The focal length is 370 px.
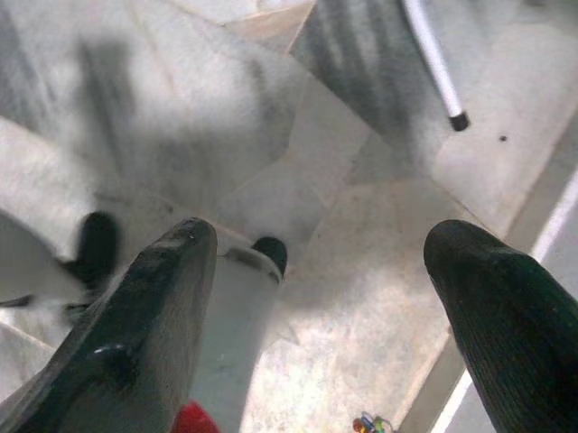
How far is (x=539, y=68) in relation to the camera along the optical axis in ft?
2.083

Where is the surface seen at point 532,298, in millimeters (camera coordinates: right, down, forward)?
(42, 15, 63)

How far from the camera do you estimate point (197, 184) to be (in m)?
0.629

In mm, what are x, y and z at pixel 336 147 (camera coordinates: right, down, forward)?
(83, -113, 634)

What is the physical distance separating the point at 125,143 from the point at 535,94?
71.0 cm

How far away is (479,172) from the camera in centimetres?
63.9

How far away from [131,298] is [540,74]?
0.780 metres

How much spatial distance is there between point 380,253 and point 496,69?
37.8cm

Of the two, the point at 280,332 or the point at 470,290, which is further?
the point at 280,332

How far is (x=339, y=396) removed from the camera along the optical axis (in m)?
0.641

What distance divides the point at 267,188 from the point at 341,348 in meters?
0.307

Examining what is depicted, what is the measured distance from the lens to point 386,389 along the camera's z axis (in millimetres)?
641

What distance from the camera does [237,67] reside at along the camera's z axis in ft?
2.067

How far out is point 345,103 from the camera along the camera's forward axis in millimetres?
633

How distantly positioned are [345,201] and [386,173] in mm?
87

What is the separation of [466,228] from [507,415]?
42 mm

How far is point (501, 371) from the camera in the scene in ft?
0.226

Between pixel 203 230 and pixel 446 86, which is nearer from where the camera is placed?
pixel 203 230

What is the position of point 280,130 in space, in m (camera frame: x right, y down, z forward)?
(-0.013, -0.142, 0.632)

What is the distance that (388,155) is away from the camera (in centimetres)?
63.5

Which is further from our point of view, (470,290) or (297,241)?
(297,241)
